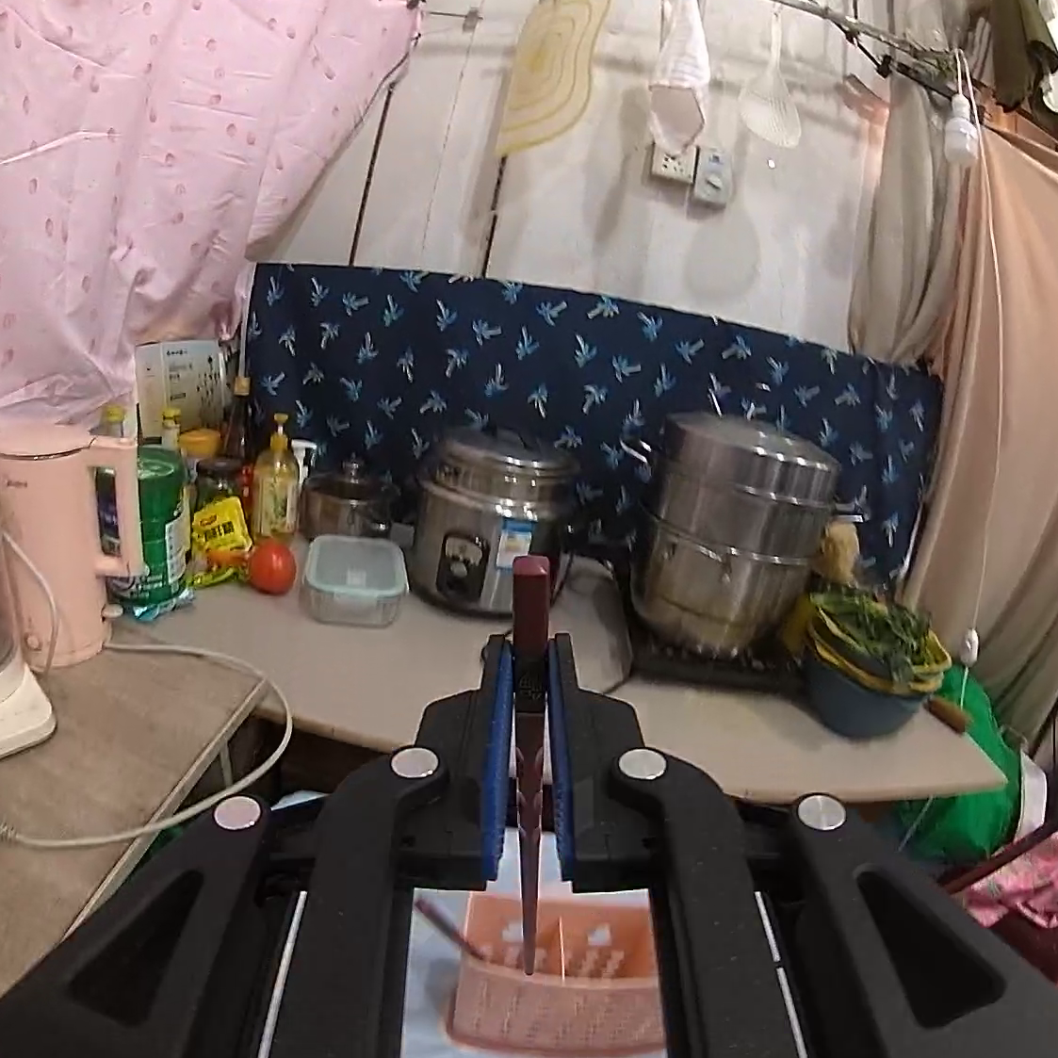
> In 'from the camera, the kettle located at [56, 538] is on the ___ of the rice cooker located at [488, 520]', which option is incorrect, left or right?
Right
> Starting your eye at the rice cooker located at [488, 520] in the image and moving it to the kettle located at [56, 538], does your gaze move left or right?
Left
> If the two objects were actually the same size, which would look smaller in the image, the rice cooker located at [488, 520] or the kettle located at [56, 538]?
The rice cooker
